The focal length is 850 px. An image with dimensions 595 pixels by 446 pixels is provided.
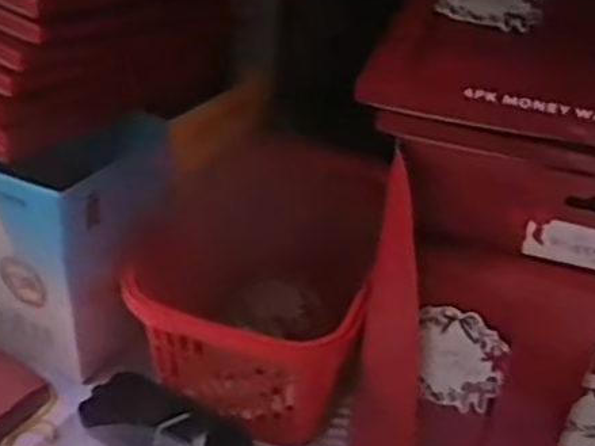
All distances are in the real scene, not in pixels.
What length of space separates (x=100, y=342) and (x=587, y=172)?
0.35m

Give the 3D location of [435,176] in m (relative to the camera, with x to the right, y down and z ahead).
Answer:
(0.069, -0.023, 0.421)

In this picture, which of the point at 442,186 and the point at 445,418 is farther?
the point at 445,418

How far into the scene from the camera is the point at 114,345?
60.1cm

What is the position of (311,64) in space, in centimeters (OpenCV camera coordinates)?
(2.0, -22.7, 122.6)

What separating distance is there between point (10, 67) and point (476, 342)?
307 millimetres

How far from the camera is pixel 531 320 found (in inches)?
17.63

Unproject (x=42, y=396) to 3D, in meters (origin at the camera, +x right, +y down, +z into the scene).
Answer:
(-0.175, 0.119, 0.588)

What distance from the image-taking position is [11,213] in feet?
1.76

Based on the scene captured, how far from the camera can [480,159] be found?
413mm

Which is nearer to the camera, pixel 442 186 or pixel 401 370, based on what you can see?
pixel 442 186

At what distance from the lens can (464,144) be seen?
1.349 ft

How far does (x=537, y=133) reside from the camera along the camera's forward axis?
40.1 centimetres

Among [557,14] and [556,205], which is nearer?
[556,205]

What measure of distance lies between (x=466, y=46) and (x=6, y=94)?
0.855 feet

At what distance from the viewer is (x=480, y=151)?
411mm

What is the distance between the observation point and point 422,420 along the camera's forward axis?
0.50 metres

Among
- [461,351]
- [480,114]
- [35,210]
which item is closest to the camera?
[480,114]

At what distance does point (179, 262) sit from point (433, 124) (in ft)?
0.96

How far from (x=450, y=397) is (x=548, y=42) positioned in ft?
0.67

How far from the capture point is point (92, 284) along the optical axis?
22.16 inches

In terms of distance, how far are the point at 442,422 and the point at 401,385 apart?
0.03 metres

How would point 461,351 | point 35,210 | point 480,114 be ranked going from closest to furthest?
point 480,114
point 461,351
point 35,210
